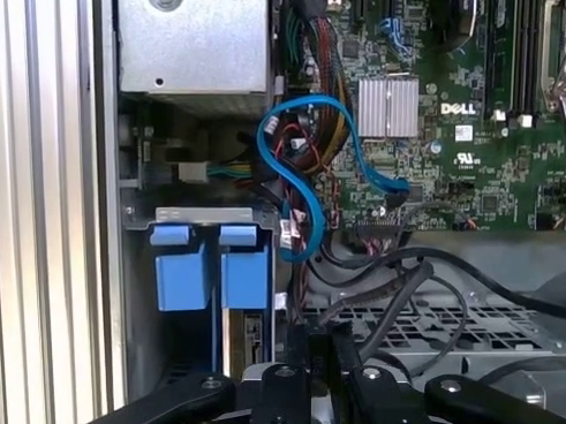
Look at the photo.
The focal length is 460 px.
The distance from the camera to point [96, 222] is 356 millimeters.
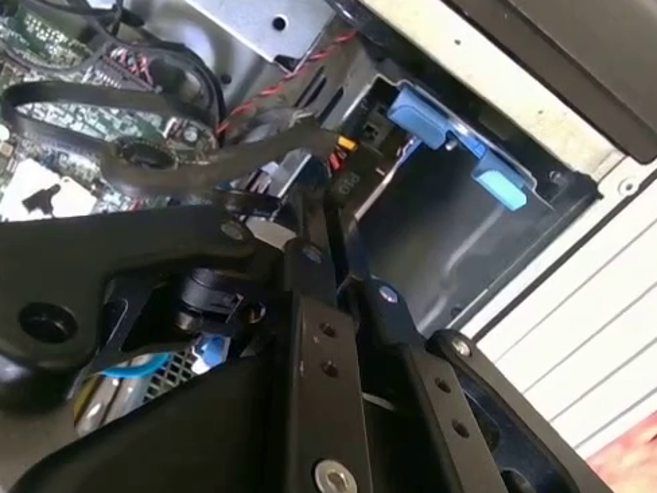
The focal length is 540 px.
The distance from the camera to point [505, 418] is 105 millimeters.
